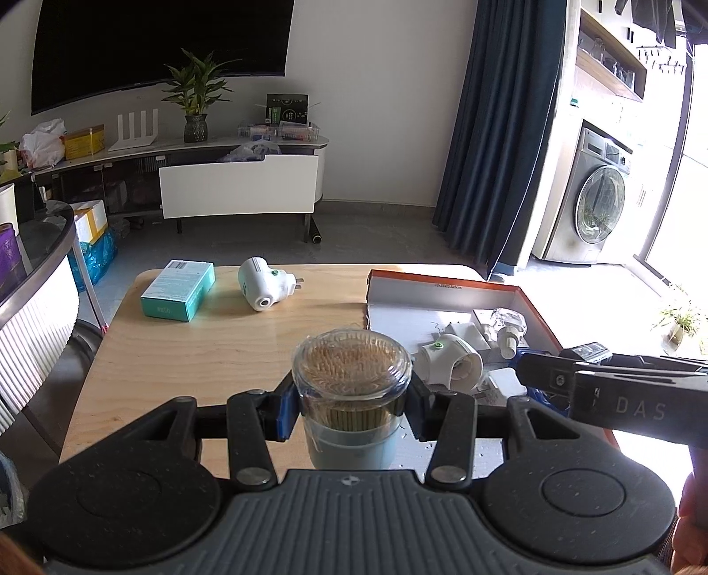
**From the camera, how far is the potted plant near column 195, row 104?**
1.027 meters.

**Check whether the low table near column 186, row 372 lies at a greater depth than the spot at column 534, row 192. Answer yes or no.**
No.

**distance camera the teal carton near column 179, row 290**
0.363 meters.

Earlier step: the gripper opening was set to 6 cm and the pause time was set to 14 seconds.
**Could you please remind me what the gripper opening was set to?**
The gripper opening was set to 6 cm.

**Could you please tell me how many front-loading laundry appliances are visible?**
There is one front-loading laundry appliance visible.

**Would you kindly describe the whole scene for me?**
A black gripper holds a clear-lidded container of toothpicks or similar thin sticks above a light wood table, which also has a teal carton, a white plug-like device and an open tray of white items. Behind it are a desk with a plant, a white router-like device and other items, and a large dark screen on the wall. A dark blue curtain hangs to the right, near a front-loading laundry machine.

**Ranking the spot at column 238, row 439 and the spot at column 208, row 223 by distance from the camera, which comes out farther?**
The spot at column 208, row 223.

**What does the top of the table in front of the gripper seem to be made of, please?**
The tabletop seems to be made of light-coloured wood.

